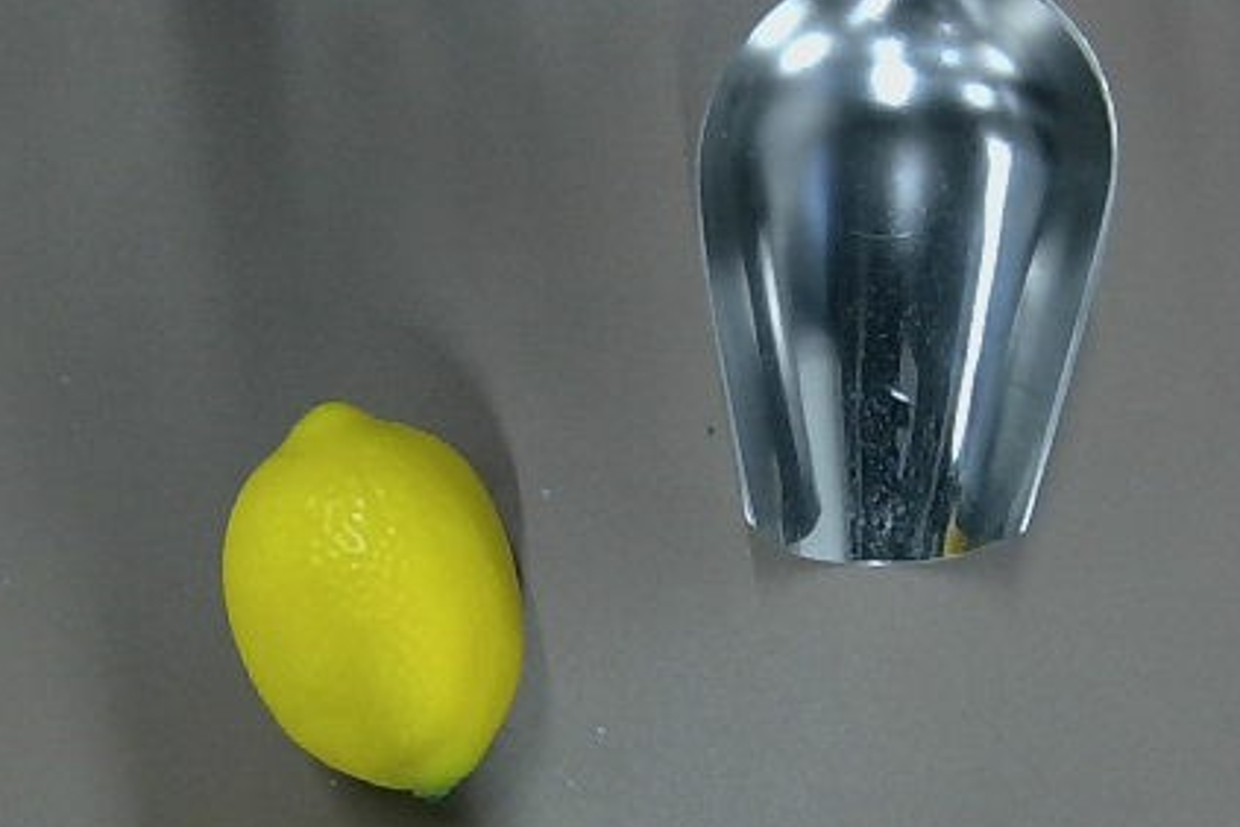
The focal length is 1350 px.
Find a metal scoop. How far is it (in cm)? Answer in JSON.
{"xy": [910, 127], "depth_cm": 30.9}
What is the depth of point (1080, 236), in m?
0.319
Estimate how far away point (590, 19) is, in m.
0.348
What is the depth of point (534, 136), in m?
0.349
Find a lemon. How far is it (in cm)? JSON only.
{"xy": [367, 561], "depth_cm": 29.1}
